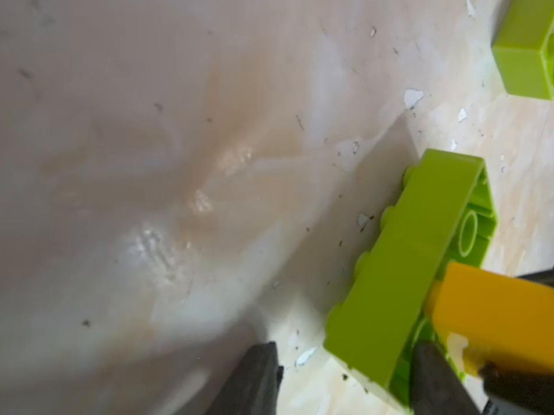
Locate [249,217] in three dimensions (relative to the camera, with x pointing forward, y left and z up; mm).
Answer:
(83, 5, -1)

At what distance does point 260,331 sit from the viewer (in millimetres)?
96

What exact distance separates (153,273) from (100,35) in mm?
38

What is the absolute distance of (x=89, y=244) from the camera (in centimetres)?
6.5

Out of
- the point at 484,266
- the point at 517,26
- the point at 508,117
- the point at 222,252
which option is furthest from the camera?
the point at 484,266

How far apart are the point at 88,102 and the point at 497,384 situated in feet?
0.327

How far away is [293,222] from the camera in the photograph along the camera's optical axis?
0.091 meters

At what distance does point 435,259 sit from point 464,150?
0.055 meters

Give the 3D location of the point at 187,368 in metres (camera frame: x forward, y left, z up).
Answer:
(0.086, 0.017, -0.029)

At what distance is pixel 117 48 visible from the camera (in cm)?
5.7

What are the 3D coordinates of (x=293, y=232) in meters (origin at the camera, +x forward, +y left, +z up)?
(0.092, -0.004, -0.005)

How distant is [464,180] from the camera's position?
0.346 feet

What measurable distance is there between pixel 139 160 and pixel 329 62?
4.3cm

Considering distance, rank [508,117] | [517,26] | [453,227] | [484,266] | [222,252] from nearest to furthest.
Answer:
[222,252] < [453,227] < [517,26] < [508,117] < [484,266]

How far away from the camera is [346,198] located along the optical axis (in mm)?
101

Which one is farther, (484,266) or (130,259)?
(484,266)

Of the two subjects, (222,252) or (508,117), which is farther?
(508,117)

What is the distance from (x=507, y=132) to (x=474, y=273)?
0.094 meters

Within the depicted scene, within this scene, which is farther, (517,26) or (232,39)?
(517,26)

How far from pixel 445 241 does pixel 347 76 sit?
0.162 feet

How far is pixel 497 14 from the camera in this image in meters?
0.121

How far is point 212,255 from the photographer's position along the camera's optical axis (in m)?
0.080

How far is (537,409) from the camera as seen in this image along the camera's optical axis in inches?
3.18
